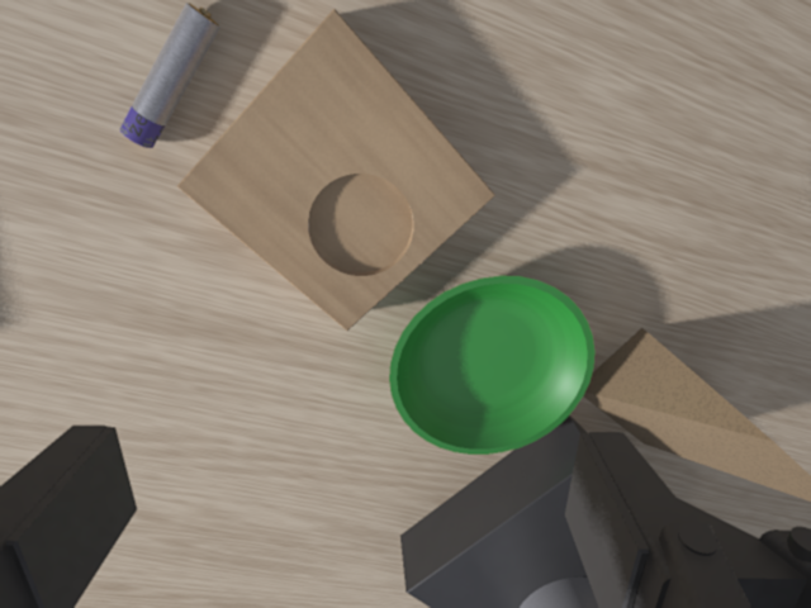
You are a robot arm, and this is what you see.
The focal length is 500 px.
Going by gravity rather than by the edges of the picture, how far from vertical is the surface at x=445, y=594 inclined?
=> 90°
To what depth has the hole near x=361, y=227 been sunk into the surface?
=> 4 millimetres
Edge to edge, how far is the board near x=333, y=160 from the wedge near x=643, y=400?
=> 95 millimetres
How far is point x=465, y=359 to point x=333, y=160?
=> 97 millimetres
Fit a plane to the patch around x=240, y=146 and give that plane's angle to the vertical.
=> 90°
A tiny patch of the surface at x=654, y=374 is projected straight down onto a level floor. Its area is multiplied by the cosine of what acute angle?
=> 90°
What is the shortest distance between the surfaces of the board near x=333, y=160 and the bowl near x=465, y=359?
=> 12 millimetres
